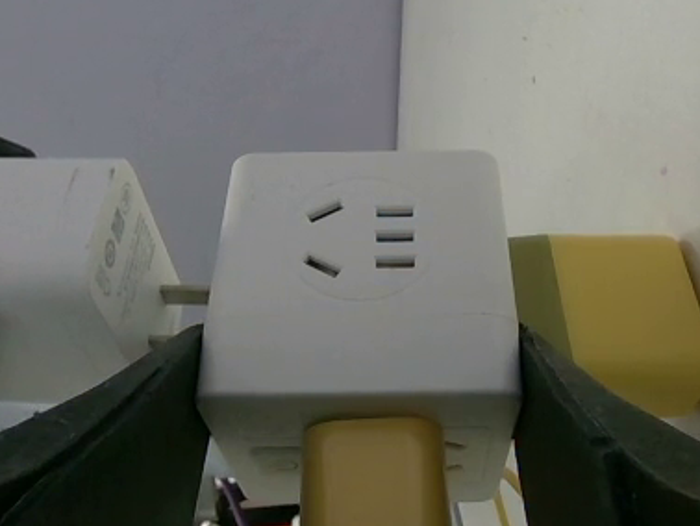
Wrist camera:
[request] I'd like the distance from the camera to the point at (x=495, y=225). A rough figure will do. Tell me briefly.
[reply] That's 14 cm.
[request] Tell me the distance between the point at (x=495, y=225) and the point at (x=312, y=62). A rough figure will do. Tell me briefly.
[reply] Approximately 68 cm.
[request] What's nearer the camera in this picture, the point at (x=354, y=373) or the point at (x=312, y=62)? Tell me briefly.
[reply] Looks like the point at (x=354, y=373).
[request] Depth of the point at (x=287, y=219) from the viewer? A rough figure will do. Tell me briefly.
[reply] 15 cm or so.
